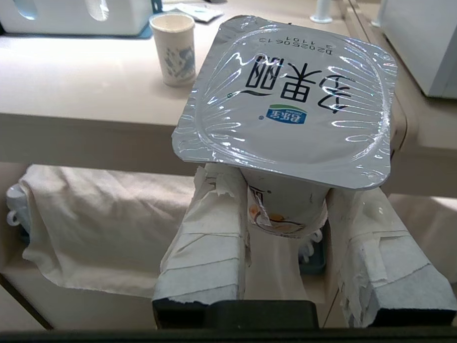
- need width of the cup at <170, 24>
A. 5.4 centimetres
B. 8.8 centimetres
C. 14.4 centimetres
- A.
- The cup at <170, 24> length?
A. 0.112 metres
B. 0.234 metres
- A.
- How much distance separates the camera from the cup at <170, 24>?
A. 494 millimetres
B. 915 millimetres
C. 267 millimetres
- A.
